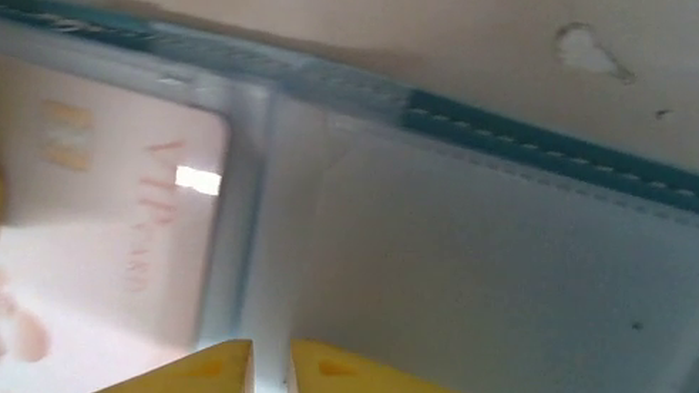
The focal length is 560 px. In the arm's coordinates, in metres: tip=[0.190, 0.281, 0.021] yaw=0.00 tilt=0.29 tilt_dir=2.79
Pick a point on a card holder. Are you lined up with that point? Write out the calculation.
Card holder: pixel (528, 268)
Spot straight below the gripper: (278, 347)
Error right in the picture ~ 0.039 m
Error up in the picture ~ 0.020 m
Picture right, in the arm's axes = (cos(yaw), sin(yaw)) = (cos(0.00), sin(0.00)) = (1.000, 0.000)
Picture up, in the arm's axes = (-sin(yaw), cos(yaw)) = (0.000, 1.000)
Move = error right * picture right + error up * picture up = 0.039 * (1.000, 0.000) + 0.020 * (0.000, 1.000) = (0.039, 0.020) m
Goal = tip + move = (0.190, 0.281) + (0.039, 0.020) = (0.229, 0.301) m
Length of the move = sqrt(0.039**2 + 0.020**2) = 0.044 m
Lined up (within 0.02 m)? 0.044 >= 0.02, so no
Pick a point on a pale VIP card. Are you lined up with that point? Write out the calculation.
Pale VIP card: pixel (83, 301)
Spot straight below the gripper: (278, 347)
Error right in the picture ~ -0.037 m
Error up in the picture ~ 0.004 m
Picture right, in the arm's axes = (cos(yaw), sin(yaw)) = (cos(0.00), sin(0.00)) = (1.000, 0.000)
Picture up, in the arm's axes = (-sin(yaw), cos(yaw)) = (0.000, 1.000)
Move = error right * picture right + error up * picture up = -0.037 * (1.000, 0.000) + 0.004 * (0.000, 1.000) = (-0.037, 0.004) m
Goal = tip + move = (0.190, 0.281) + (-0.037, 0.004) = (0.153, 0.285) m
Length of the move = sqrt((-0.037)**2 + 0.004**2) = 0.037 m
Lined up (within 0.02 m)? 0.037 >= 0.02, so no
